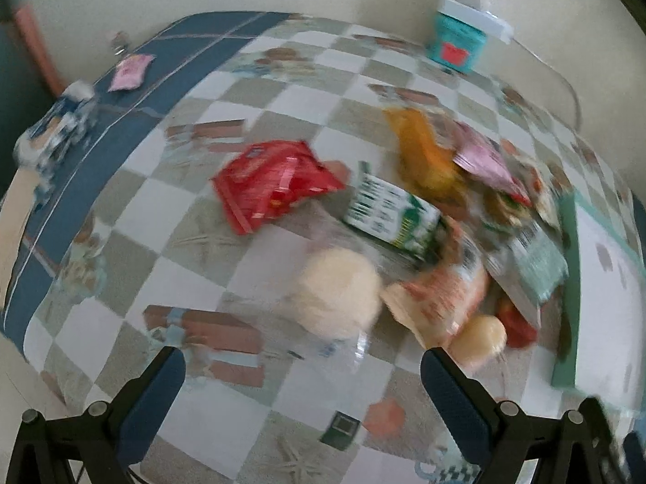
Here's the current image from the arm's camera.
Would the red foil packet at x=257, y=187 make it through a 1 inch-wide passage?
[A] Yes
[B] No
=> [B]
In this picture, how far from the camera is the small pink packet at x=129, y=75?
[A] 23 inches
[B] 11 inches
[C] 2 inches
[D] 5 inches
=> [B]
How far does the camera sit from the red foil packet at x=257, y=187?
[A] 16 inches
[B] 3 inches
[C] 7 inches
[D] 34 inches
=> [C]
